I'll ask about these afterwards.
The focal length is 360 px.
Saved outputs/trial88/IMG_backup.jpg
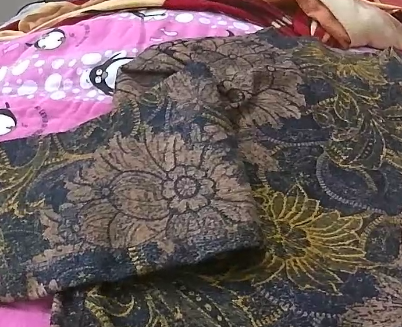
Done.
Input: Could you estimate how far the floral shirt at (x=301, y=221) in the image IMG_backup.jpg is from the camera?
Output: 21.1 centimetres
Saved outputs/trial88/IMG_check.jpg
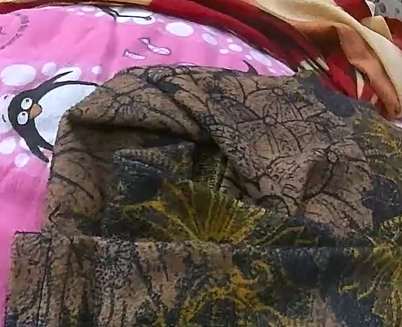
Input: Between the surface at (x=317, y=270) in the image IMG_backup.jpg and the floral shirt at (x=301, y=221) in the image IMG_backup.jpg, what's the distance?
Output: 3.6 centimetres
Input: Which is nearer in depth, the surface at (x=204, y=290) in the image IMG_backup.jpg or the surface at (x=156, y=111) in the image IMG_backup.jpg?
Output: the surface at (x=204, y=290) in the image IMG_backup.jpg
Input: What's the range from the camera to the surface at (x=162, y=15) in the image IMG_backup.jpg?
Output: 37.0 centimetres
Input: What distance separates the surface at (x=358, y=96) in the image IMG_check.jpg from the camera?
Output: 24.6 centimetres
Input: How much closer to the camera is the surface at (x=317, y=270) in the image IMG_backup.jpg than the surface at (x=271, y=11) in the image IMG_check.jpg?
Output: 12.1 centimetres
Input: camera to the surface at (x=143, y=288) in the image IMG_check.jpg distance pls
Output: 10.2 centimetres
